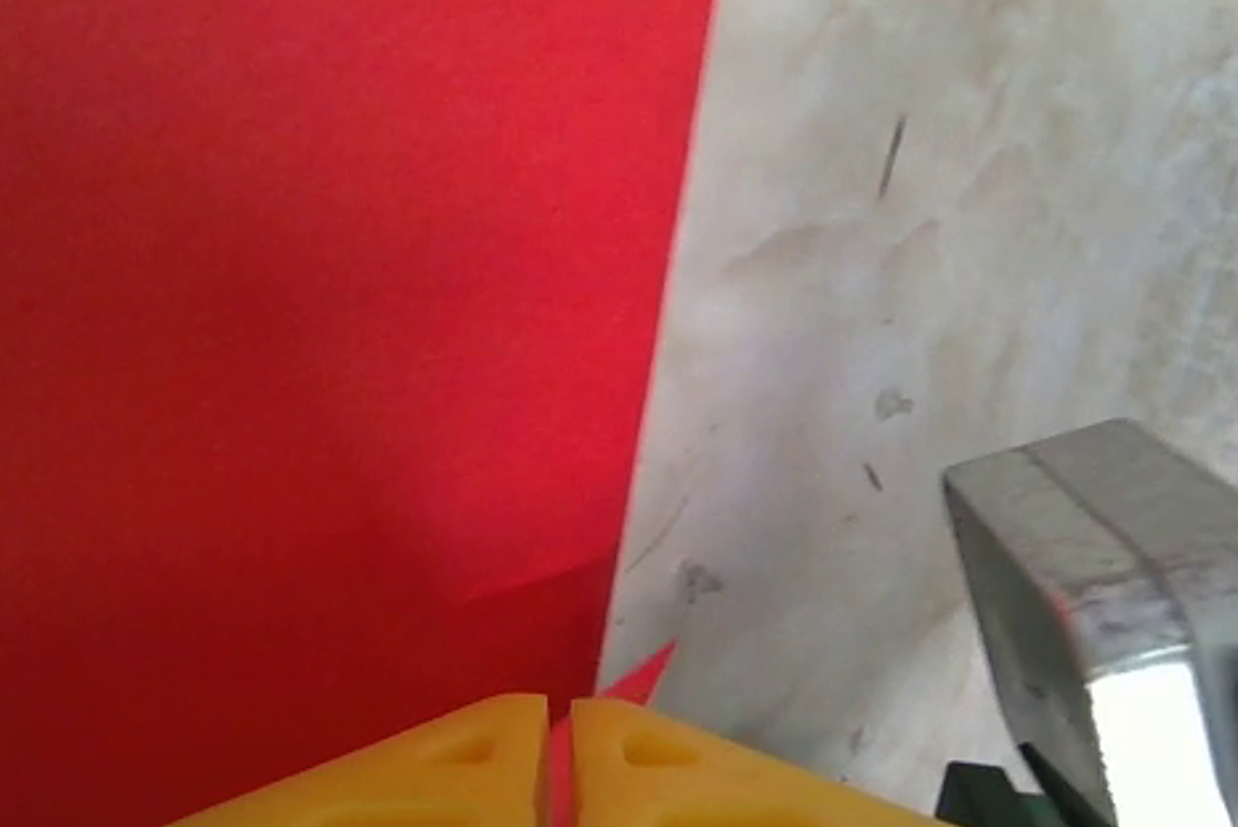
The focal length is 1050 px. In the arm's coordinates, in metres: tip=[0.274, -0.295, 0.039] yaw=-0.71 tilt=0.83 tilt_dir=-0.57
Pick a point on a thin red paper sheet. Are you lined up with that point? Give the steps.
Thin red paper sheet: at (208, 89)
Spot straight below the gripper: (398, 642)
Gap right in the image ≈ -0.014 m
Gap up in the image ≈ 0.056 m
Image right, in the arm's axes = (cos(yaw), sin(yaw)) = (cos(-0.71), sin(-0.71)) = (0.758, -0.652)
Image up, in the arm's axes = (-sin(yaw), cos(yaw)) = (0.652, 0.758)
Move = gap right * image right + gap up * image up = -0.014 * (0.758, -0.652) + 0.056 * (0.652, 0.758) = (0.026, 0.052) m
Goal = tip + move = (0.274, -0.295) + (0.026, 0.052) = (0.300, -0.243) m
Length of the move = sqrt(0.026^2 + 0.052^2) = 0.058 m
Lined up (within 0.02 m)? 0.058 >= 0.02, so no
